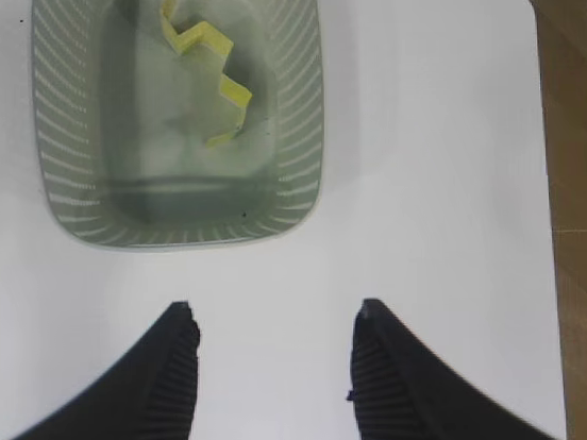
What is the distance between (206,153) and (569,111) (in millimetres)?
1151

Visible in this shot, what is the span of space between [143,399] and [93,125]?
1.022ft

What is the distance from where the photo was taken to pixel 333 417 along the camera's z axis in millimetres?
373

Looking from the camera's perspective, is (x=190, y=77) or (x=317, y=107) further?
(x=190, y=77)

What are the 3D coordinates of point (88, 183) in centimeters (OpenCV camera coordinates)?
(-13.3, -2.4, 33.6)

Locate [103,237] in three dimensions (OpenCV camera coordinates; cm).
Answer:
(-10.8, 1.0, 29.6)

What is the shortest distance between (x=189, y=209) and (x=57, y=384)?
142mm

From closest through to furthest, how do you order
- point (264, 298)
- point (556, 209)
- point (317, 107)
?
point (317, 107) → point (264, 298) → point (556, 209)

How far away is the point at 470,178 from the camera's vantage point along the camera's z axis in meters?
0.404

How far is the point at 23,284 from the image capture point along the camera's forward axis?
1.125ft

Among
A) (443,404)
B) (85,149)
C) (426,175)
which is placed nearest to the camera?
(443,404)

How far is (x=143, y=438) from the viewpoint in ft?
0.239

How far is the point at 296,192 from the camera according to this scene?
340 millimetres

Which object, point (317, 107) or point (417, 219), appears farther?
point (417, 219)

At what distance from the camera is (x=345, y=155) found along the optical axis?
0.388 metres

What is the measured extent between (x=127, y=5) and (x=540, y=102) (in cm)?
32.3

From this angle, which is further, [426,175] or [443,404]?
[426,175]

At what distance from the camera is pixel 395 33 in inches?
15.80

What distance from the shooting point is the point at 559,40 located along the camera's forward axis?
126.2 cm

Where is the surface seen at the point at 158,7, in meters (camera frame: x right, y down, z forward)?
(-0.097, -0.153, 0.372)

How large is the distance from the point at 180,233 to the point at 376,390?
255mm

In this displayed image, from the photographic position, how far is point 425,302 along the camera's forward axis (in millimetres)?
391

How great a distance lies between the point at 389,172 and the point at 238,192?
0.114 m
